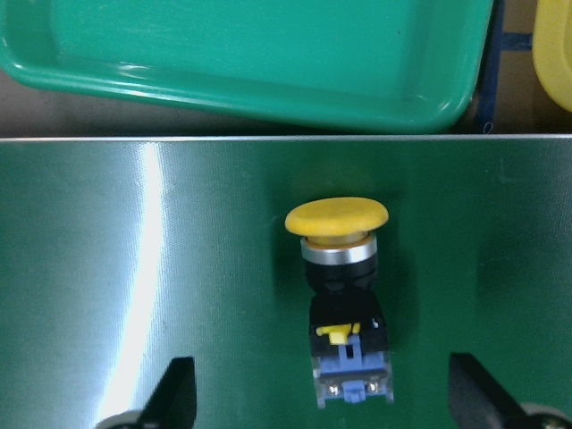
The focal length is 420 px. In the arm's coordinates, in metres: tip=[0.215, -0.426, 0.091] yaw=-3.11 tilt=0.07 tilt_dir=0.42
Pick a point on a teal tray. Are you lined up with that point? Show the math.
Teal tray: pixel (376, 66)
Spot straight below the gripper: (318, 364)
Offset right in the image ≈ 0.034 m
Offset up in the image ≈ 0.127 m
Image right, in the arm's axes = (cos(yaw), sin(yaw)) = (cos(-3.11), sin(-3.11)) = (-1.000, -0.032)
Image up, in the arm's axes = (-sin(yaw), cos(yaw)) = (0.032, -1.000)
Move = offset right * image right + offset up * image up = 0.034 * (-1.000, -0.032) + 0.127 * (0.032, -1.000) = (-0.030, -0.128) m
New position = tip + move = (0.215, -0.426) + (-0.030, -0.128) = (0.185, -0.554) m
Distance to move = sqrt((-0.030)^2 + (-0.128)^2) = 0.131 m
Lined up (within 0.02 m)? 0.131 >= 0.02, so no
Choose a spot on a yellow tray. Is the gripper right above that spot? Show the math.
Yellow tray: pixel (552, 27)
Spot straight below the gripper: (318, 364)
Offset right in the image ≈ 0.111 m
Offset up in the image ≈ 0.138 m
Image right, in the arm's axes = (cos(yaw), sin(yaw)) = (cos(-3.11), sin(-3.11)) = (-1.000, -0.032)
Image up, in the arm's axes = (-sin(yaw), cos(yaw)) = (0.032, -1.000)
Move = offset right * image right + offset up * image up = 0.111 * (-1.000, -0.032) + 0.138 * (0.032, -1.000) = (-0.107, -0.142) m
New position = tip + move = (0.215, -0.426) + (-0.107, -0.142) = (0.108, -0.568) m
Distance to move = sqrt((-0.107)^2 + (-0.142)^2) = 0.178 m
Lined up (within 0.02 m)? 0.178 >= 0.02, so no
